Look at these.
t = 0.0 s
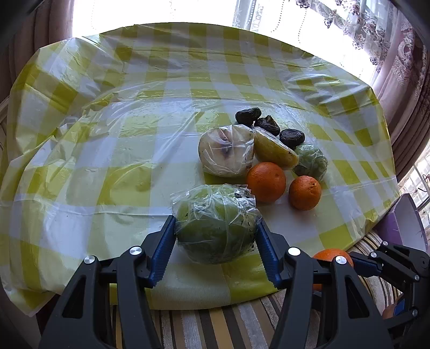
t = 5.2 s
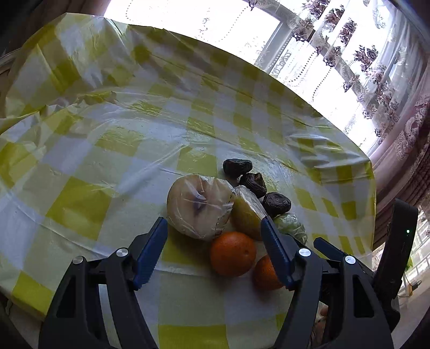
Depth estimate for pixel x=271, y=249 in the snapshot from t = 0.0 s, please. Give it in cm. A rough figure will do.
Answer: roughly 8cm
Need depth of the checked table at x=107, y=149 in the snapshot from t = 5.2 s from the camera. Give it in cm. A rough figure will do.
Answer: roughly 17cm
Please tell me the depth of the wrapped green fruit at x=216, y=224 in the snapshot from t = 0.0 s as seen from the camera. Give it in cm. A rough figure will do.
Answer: roughly 9cm
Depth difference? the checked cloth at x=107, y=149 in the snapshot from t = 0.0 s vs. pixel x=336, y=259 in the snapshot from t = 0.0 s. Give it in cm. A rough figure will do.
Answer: roughly 12cm
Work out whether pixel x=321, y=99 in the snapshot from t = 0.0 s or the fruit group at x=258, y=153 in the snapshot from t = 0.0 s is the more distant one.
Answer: pixel x=321, y=99 in the snapshot from t = 0.0 s
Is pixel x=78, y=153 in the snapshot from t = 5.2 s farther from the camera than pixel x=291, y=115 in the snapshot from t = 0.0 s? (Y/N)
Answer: N
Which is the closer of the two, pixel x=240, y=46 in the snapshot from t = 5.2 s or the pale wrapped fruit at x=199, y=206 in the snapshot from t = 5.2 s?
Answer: the pale wrapped fruit at x=199, y=206 in the snapshot from t = 5.2 s
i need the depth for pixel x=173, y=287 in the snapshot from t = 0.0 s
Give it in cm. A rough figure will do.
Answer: roughly 10cm
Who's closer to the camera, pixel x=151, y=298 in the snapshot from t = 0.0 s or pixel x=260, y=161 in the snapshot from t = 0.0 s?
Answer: pixel x=151, y=298 in the snapshot from t = 0.0 s
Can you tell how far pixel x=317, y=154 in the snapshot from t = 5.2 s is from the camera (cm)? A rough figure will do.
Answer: roughly 45cm
